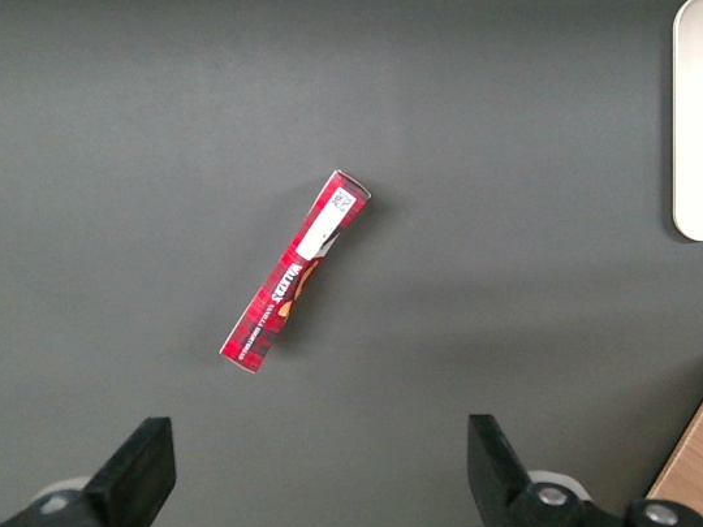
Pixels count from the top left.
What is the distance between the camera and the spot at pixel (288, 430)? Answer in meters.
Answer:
0.599 m.
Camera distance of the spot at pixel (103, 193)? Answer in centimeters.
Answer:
55.0 cm.
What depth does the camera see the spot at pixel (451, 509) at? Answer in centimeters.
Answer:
62.4 cm.
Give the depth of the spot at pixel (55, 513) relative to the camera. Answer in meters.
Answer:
0.096 m.
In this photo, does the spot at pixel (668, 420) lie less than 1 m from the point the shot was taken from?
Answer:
Yep.
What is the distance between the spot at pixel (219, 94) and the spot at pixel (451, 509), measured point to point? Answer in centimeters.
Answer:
55.7 cm.
